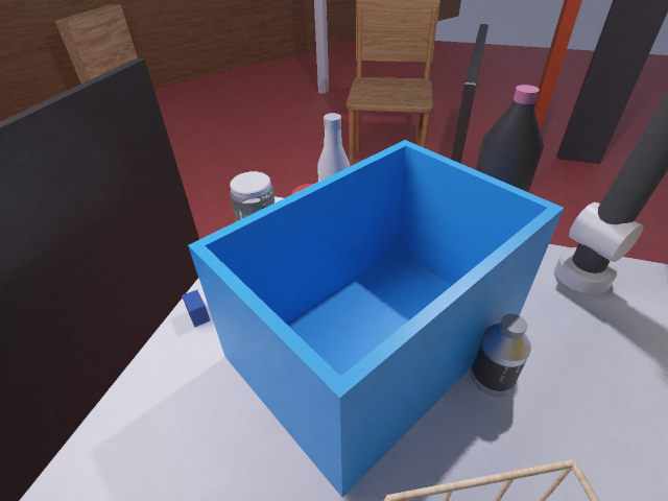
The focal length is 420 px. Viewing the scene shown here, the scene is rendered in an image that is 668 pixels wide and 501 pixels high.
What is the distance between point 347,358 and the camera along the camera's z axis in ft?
2.025

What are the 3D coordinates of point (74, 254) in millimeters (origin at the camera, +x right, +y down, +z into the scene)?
(-479, 7, 771)

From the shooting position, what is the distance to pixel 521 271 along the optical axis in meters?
0.533

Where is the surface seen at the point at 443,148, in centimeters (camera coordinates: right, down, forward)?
(70.3, -65.6, 269.3)

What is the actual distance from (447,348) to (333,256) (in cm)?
25.5

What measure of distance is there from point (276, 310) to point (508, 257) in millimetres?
340

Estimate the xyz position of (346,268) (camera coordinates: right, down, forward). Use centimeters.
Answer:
(2.0, 3.1, 71.2)

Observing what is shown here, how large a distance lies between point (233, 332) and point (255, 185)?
318 mm

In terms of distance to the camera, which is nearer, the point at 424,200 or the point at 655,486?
the point at 655,486

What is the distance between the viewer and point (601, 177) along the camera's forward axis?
94.00 inches

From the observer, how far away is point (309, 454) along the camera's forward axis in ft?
1.654

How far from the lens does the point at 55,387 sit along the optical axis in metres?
0.789

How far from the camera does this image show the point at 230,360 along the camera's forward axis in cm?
61.1

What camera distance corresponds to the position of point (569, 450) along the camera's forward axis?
514mm

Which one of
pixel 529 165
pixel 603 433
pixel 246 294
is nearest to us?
pixel 246 294

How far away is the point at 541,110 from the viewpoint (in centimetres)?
189.1

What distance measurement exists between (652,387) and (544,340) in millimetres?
143

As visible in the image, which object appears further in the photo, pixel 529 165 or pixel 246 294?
pixel 529 165

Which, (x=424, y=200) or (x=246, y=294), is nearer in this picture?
(x=246, y=294)

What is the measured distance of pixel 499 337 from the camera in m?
0.519

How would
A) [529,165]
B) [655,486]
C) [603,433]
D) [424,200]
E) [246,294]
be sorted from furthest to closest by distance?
[424,200] → [529,165] → [603,433] → [655,486] → [246,294]

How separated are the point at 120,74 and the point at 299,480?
2.518 ft

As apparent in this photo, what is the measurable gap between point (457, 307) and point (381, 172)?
288mm
